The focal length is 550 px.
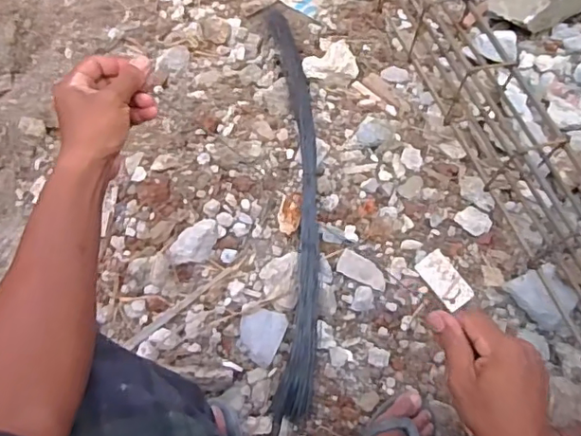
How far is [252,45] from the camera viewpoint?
45.75 inches

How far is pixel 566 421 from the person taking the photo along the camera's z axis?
0.699 metres

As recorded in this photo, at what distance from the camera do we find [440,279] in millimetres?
894

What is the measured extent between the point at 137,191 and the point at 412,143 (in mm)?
502

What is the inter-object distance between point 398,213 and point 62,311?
24.95 inches

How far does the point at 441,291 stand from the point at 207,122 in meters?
0.508

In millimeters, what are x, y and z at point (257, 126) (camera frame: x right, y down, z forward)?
(-61, -168, 1006)

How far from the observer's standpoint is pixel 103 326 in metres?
0.907

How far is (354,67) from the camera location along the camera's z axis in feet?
3.561

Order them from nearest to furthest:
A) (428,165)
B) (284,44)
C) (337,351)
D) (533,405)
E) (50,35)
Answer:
(533,405) < (337,351) < (428,165) < (284,44) < (50,35)

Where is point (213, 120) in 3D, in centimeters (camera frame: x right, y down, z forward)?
(-14.1, -17.8, 100.6)

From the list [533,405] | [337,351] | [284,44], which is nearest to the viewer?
[533,405]

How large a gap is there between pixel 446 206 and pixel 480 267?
121 millimetres

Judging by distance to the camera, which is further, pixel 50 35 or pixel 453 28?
pixel 50 35

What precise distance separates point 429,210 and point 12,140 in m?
0.864

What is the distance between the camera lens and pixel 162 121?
40.26 inches

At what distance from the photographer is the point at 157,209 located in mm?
947

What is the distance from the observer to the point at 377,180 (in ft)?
3.156

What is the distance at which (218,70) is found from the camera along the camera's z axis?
109.1cm

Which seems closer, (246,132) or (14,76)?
(246,132)

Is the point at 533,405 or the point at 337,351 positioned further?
the point at 337,351

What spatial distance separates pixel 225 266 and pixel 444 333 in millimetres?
509

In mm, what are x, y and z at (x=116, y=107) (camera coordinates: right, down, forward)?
(-166, -105, 525)
